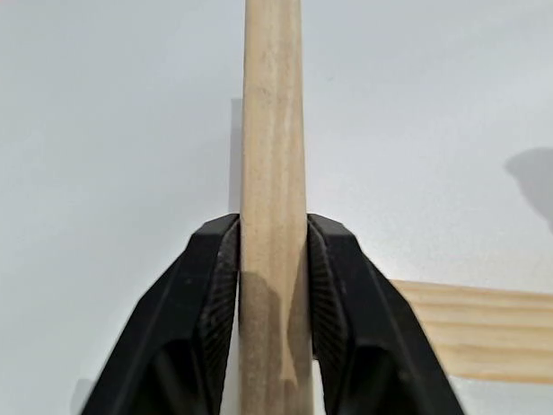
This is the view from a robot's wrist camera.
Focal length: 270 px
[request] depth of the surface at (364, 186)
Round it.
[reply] 13 cm
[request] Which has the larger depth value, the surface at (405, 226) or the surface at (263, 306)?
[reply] the surface at (405, 226)
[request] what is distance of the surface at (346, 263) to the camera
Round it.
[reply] 6 cm
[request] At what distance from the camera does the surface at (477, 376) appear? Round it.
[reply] 9 cm
